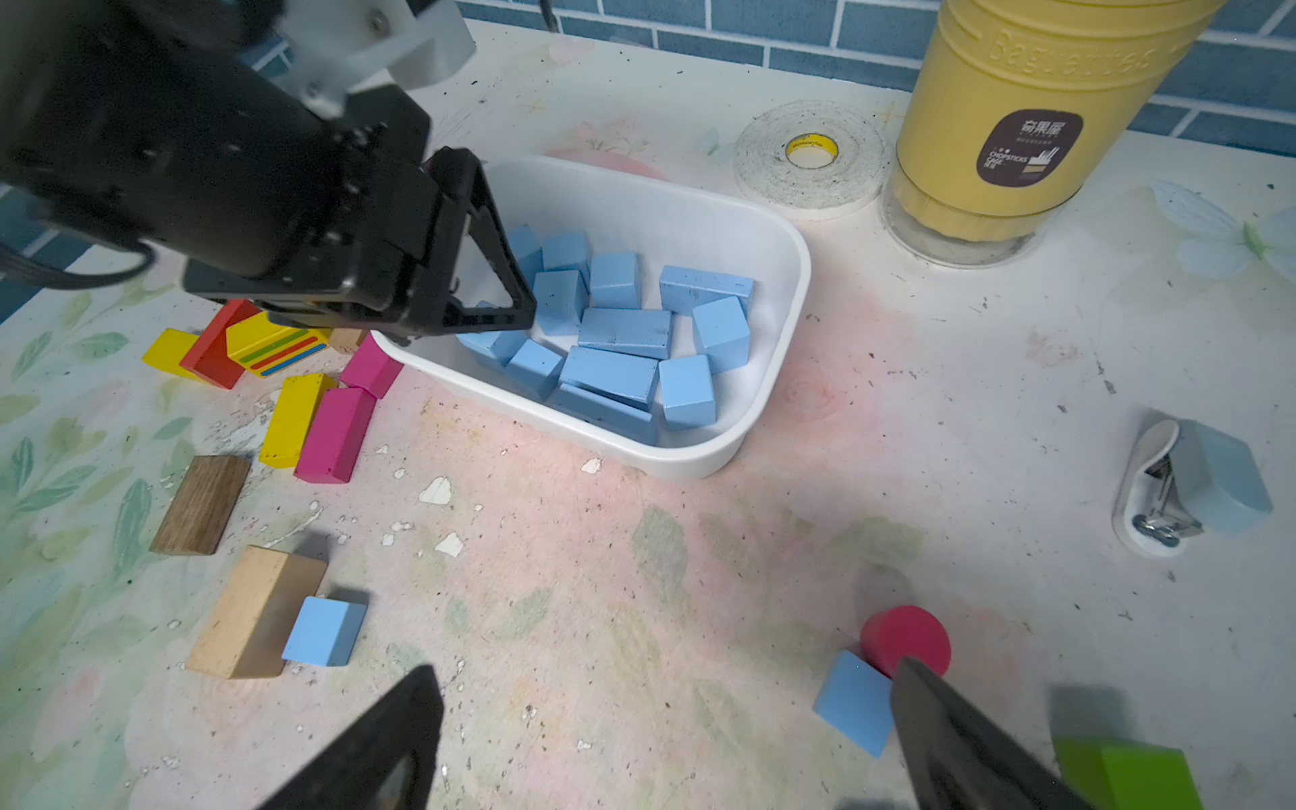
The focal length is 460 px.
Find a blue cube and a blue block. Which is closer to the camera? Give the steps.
Blue cube: at (722, 335), depth: about 28.0 cm
Blue block: at (852, 701), depth: about 20.9 cm
Comparison: 20.9 < 28.0
Answer: blue block
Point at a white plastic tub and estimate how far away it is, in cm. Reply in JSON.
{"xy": [681, 226], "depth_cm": 30.8}
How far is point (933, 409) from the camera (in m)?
0.280
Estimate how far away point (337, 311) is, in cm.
17.2
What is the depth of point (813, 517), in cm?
26.0
